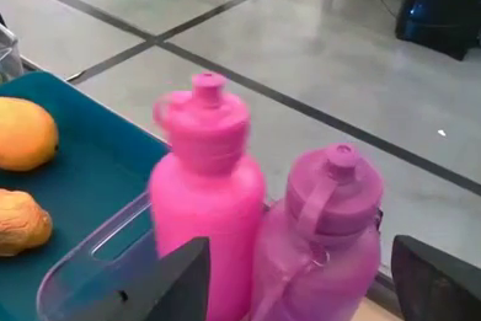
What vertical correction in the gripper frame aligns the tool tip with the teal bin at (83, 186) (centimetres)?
Down: 8.8 centimetres
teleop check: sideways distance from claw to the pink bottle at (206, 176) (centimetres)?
Left: 4.3 centimetres
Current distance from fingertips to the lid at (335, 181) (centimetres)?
7.5 centimetres
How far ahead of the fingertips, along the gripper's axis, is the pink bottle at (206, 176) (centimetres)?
10.1 centimetres
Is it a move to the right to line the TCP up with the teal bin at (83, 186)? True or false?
False
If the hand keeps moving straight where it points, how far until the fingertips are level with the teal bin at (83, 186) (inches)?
11.1 inches
